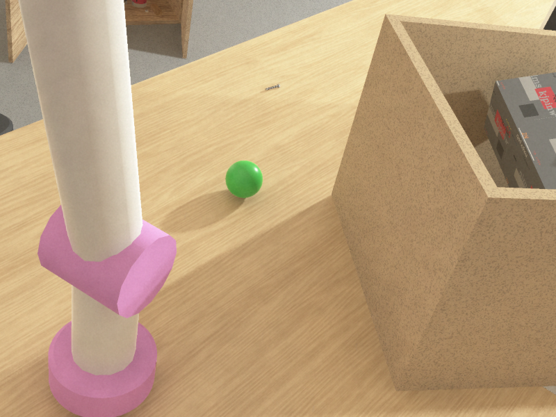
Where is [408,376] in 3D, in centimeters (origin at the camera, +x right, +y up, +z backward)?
(11.0, -14.2, -63.0)

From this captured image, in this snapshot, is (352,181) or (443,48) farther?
(352,181)

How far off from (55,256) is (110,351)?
0.092 m

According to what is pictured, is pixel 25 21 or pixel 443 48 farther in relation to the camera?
pixel 443 48

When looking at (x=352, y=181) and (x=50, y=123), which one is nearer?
(x=50, y=123)

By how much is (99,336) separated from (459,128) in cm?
30.6

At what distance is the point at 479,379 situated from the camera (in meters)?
0.651

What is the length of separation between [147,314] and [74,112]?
31.1cm

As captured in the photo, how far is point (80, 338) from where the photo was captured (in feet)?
1.769

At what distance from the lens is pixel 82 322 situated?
52.6 cm

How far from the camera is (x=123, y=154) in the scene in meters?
0.417

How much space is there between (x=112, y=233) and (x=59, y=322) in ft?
0.687

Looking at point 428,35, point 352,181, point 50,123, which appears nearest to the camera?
point 50,123

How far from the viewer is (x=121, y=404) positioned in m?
0.562

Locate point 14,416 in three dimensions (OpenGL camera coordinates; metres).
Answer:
(-0.197, -0.156, -0.559)

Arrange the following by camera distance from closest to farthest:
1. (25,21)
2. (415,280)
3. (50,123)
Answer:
(25,21) < (50,123) < (415,280)

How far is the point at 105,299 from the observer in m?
0.483

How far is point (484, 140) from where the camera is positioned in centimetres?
80.0

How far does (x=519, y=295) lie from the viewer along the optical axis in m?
0.579

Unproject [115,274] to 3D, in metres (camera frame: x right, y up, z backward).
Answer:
(-0.103, -0.042, -0.472)

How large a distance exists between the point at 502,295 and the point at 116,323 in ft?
0.955

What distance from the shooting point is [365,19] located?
3.903 ft

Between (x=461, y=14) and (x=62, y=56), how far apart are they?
41.08 inches
